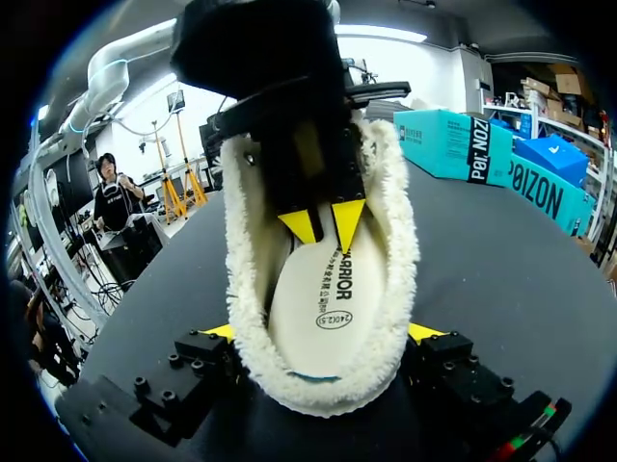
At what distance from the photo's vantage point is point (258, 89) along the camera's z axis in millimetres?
81

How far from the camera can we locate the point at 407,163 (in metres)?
0.463

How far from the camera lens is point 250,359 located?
57mm

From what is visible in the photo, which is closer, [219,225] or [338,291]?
[338,291]

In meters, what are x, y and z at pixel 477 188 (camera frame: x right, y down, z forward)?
(0.319, -0.117, 0.311)

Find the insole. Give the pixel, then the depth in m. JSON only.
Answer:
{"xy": [328, 307], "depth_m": 0.087}

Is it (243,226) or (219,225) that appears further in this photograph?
(219,225)

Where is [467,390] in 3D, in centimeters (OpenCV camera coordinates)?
(4.4, 4.4, 3.7)

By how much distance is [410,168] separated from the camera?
1.353ft

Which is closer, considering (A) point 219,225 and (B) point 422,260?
(B) point 422,260

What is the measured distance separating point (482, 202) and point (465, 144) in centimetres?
13.8

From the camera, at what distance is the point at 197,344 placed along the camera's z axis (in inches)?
2.37

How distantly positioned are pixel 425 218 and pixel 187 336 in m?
0.245

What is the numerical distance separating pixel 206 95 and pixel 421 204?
11.496 feet

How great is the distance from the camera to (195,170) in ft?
8.560

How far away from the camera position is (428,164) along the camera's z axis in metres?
0.370

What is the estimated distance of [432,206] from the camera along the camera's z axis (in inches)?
9.52

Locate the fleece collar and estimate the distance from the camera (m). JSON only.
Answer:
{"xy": [241, 241], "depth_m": 0.090}

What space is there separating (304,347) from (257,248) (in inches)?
2.14
